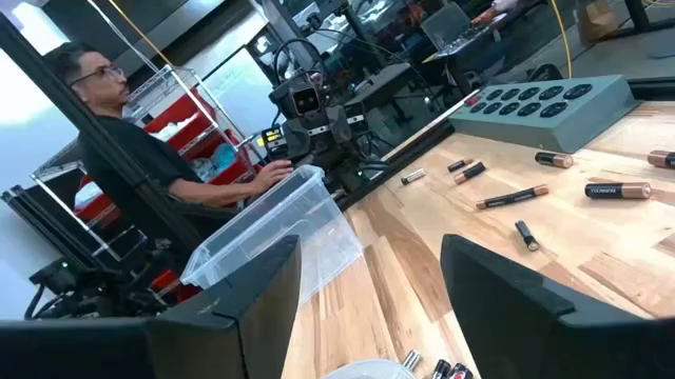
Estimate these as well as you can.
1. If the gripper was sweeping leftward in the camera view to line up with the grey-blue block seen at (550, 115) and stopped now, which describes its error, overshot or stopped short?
overshot
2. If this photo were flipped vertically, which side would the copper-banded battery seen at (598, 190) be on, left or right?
right
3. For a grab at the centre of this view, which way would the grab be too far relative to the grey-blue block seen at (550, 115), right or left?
left
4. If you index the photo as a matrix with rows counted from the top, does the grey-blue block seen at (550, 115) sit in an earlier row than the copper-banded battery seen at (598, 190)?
yes
